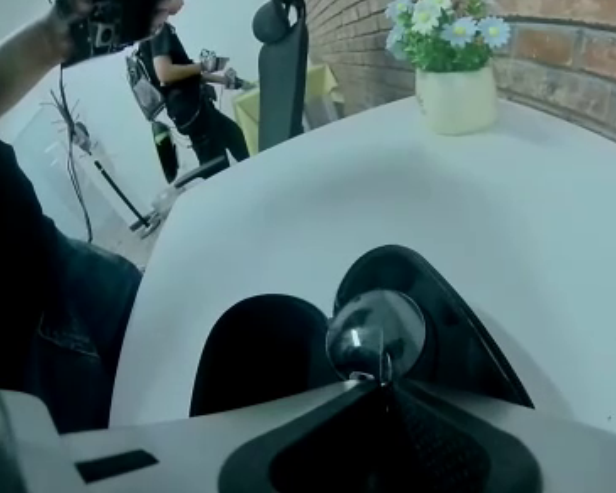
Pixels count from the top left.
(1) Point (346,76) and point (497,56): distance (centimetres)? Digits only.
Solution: 111.1
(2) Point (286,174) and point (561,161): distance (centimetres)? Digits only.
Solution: 34.1
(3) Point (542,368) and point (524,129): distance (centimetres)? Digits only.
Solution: 30.4
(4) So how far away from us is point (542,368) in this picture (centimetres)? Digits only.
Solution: 8.3
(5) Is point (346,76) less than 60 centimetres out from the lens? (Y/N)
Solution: N.
